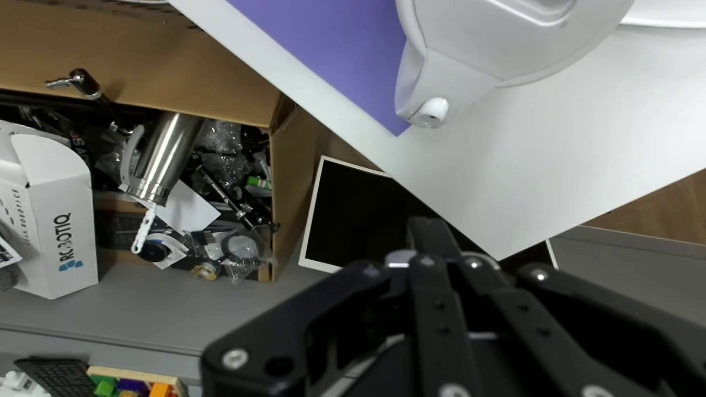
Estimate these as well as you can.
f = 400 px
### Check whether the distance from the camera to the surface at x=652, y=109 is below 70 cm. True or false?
True

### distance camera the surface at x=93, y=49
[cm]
I'd say 82.9 cm.

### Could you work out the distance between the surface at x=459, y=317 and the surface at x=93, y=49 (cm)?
~98.3 cm

